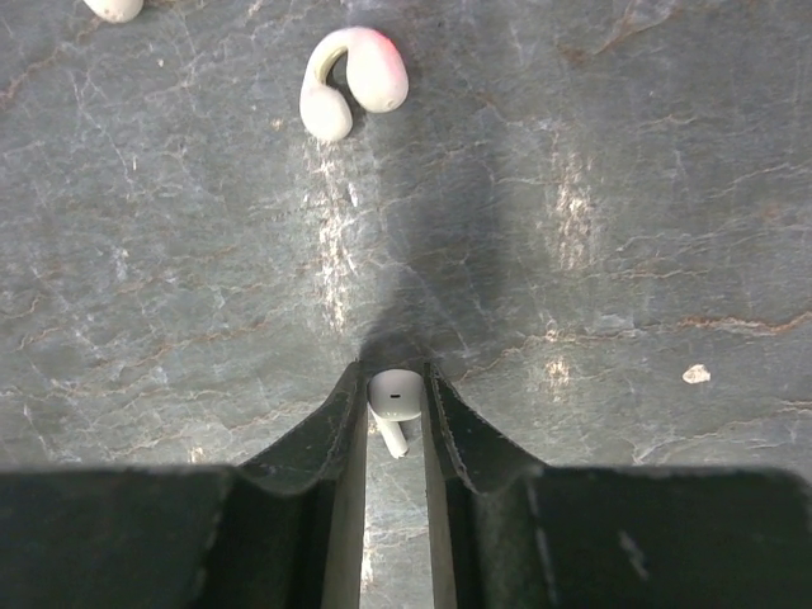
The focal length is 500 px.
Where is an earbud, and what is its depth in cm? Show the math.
Pixel: (376, 70)
Edges: (299, 106), (396, 52)
Size in pixels = sqrt((396 - 299)^2 + (106 - 52)^2) = 111 px
True size ≈ 2.7 cm
Depth = focal length * true size / size in pixels = 500 * 2.7 / 111 = 12.2 cm
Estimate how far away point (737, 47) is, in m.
0.112
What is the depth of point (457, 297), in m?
0.142
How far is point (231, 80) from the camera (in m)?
0.128
